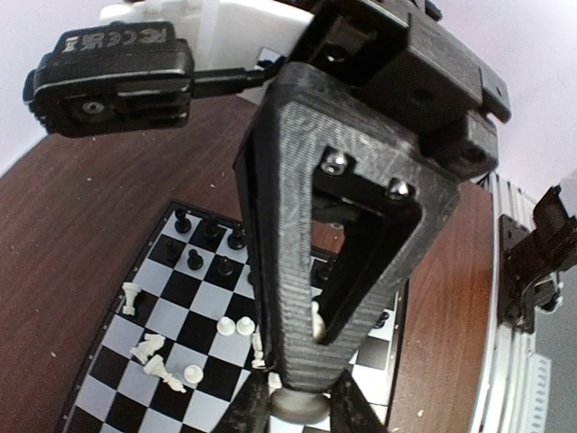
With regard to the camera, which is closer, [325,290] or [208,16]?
[208,16]

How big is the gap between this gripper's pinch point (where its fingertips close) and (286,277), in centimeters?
4.4

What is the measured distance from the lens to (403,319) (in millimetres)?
288

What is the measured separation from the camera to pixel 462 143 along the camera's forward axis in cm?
7.2

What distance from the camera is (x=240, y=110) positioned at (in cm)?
45.8

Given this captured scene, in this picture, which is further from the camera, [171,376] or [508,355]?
[508,355]

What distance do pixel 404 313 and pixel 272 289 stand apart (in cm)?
25.7

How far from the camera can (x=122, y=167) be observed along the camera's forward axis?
1.163 feet

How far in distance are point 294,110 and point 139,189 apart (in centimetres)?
33.4

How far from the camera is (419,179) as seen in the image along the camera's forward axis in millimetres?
82

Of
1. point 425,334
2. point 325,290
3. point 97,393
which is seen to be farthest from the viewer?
point 425,334

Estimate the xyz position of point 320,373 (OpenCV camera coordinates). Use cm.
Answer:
(0.7, 4.1, 7.8)

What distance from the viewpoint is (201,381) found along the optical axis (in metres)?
0.222

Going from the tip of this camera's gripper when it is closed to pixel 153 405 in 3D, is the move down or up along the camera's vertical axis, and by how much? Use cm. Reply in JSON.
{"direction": "down", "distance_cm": 9.6}

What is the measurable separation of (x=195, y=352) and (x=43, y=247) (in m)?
0.227

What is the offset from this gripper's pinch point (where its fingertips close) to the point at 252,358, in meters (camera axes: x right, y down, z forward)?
(-0.039, 0.061, 0.149)

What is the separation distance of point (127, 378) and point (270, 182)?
0.239 meters

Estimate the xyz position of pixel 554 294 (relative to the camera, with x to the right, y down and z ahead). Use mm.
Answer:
(395, 106, 341)

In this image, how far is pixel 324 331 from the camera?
0.282ft

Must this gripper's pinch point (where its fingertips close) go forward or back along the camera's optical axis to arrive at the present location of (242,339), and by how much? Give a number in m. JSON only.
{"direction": "forward", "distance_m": 0.157}

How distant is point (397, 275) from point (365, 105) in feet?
0.161

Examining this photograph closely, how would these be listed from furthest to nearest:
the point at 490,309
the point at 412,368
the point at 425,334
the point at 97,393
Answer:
the point at 490,309 > the point at 425,334 > the point at 412,368 > the point at 97,393

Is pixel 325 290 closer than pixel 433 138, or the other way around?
pixel 433 138

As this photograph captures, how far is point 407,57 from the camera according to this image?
59mm

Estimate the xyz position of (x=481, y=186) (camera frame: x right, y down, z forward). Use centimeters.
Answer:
(33.7, -7.0, 48.1)

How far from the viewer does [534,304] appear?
12.87 inches

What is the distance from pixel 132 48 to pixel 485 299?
42.1 cm
